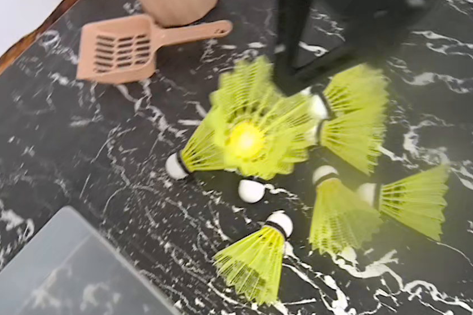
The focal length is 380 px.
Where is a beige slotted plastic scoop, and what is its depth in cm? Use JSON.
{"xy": [120, 43], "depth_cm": 50.3}
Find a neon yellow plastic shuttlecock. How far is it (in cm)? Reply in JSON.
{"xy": [259, 247], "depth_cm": 33.6}
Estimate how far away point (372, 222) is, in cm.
34.0
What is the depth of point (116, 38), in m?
0.506
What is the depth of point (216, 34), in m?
0.464
